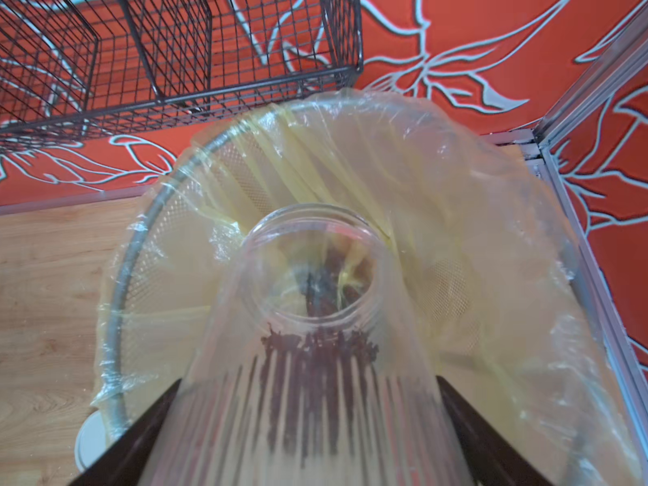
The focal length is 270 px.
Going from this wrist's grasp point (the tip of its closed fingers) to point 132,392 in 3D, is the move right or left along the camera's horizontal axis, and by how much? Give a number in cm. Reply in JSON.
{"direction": "left", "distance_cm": 10.1}

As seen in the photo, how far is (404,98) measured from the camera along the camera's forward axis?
16.4 centimetres

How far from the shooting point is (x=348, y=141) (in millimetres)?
193

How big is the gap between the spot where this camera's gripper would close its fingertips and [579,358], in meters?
0.105

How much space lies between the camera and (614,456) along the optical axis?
106 millimetres

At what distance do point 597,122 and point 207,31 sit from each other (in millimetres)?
565

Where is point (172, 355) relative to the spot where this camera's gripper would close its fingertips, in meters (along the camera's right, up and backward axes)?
(-0.089, -0.016, -0.068)

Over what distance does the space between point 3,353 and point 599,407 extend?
0.735m

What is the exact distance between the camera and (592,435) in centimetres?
10.8

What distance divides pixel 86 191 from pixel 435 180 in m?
0.655

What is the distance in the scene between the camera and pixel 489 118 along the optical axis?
468 millimetres

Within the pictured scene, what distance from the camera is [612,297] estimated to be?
431mm

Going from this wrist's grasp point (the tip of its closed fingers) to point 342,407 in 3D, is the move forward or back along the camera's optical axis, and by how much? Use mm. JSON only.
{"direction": "back", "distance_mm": 24}

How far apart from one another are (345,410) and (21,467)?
614 mm

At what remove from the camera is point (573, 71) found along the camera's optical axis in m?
0.404

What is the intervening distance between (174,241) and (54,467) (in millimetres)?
467

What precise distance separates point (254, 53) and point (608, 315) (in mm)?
605

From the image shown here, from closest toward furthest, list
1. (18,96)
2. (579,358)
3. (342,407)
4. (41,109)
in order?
(342,407)
(579,358)
(18,96)
(41,109)

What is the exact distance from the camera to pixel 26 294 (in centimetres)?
46.4

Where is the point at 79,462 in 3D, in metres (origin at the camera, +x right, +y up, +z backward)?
(-0.346, -0.289, -0.372)

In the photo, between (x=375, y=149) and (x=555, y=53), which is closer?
(x=375, y=149)

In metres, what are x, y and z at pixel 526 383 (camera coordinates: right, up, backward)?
(0.086, -0.056, -0.122)

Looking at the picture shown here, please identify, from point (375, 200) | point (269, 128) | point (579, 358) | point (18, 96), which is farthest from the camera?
point (18, 96)

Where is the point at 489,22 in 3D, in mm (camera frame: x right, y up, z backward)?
(191, 238, -319)

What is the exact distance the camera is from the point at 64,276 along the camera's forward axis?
470 mm

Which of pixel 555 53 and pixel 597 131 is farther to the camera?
pixel 597 131

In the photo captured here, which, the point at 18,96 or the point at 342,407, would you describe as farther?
the point at 18,96
